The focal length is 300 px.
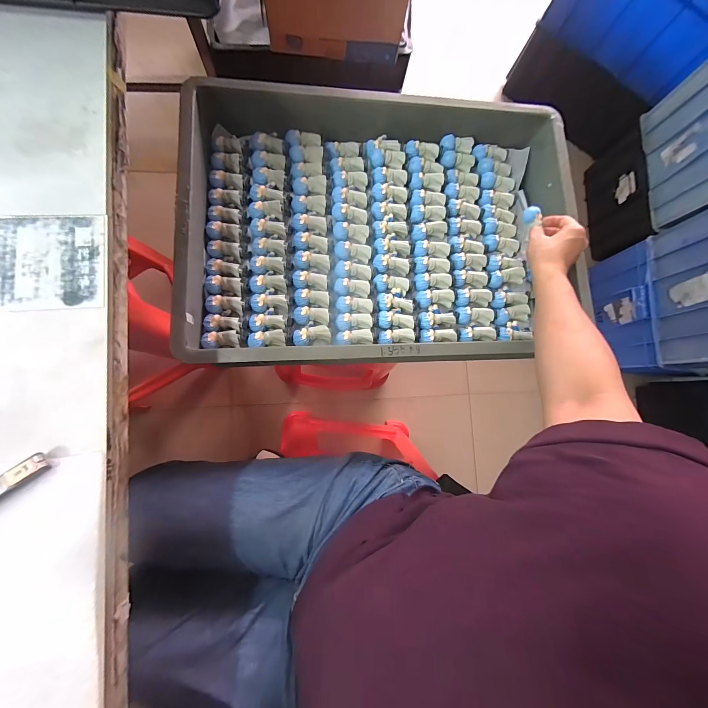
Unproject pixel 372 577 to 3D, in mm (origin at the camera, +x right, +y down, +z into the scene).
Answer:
(14, 172, 234)

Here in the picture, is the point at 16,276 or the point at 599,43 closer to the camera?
the point at 16,276

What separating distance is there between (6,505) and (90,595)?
0.300 ft

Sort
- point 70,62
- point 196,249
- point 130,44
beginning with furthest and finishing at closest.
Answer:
point 130,44 → point 196,249 → point 70,62

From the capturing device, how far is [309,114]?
0.504m

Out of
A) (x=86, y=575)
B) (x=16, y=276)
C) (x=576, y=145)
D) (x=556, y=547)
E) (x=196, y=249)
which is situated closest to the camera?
(x=556, y=547)

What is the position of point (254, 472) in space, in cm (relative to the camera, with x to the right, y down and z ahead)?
(-13.4, 15.9, 41.0)

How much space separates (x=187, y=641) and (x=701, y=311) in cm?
128.0

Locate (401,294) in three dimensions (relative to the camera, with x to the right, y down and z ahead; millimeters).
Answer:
(74, -94, 477)

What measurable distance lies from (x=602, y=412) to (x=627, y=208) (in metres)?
1.178

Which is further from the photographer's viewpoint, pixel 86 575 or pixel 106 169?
pixel 106 169

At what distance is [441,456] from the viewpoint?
105.2 cm

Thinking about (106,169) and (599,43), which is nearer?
(106,169)

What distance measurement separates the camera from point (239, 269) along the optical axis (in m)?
0.447

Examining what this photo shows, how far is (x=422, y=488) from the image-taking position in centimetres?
41.0

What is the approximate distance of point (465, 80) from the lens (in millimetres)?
1332

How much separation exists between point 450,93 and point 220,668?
76.68 inches

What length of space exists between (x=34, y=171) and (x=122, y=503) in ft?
0.938

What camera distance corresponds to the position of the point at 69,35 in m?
0.270

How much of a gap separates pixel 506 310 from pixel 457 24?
1.460 m

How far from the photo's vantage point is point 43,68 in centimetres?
27.0

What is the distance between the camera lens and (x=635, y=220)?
1017 mm

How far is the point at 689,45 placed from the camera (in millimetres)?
861
